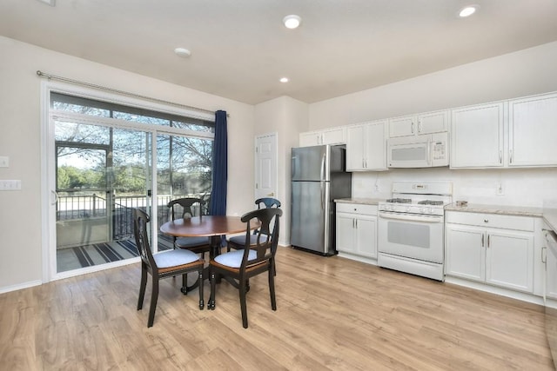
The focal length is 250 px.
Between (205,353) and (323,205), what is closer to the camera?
(205,353)

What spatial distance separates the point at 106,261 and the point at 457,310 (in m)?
4.12

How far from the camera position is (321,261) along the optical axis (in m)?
3.79

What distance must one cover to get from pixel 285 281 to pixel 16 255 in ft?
9.79

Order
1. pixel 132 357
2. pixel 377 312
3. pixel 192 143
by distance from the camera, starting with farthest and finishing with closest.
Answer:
pixel 192 143, pixel 377 312, pixel 132 357

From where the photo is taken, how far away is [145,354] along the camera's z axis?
1751 mm

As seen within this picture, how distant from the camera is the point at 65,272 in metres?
3.10

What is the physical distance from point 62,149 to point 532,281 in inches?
207

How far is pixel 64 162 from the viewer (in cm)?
309

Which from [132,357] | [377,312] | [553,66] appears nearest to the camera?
[132,357]

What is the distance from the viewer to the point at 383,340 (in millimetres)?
1914

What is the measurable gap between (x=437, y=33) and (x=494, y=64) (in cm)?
117

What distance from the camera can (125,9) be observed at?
7.36ft

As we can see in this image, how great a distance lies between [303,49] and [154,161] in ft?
8.54

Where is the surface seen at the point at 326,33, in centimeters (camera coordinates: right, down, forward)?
(49, -154, 257)

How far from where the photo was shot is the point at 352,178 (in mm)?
4383

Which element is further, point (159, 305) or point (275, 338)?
point (159, 305)

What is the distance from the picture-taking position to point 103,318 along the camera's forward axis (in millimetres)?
2199

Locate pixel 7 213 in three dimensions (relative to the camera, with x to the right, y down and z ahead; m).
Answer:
(-2.91, 0.30, 2.73)

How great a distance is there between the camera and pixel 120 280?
3020 mm

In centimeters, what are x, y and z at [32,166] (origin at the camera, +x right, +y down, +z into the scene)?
(-277, -22, 287)

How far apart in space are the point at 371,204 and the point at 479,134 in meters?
1.48

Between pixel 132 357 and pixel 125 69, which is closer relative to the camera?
pixel 132 357
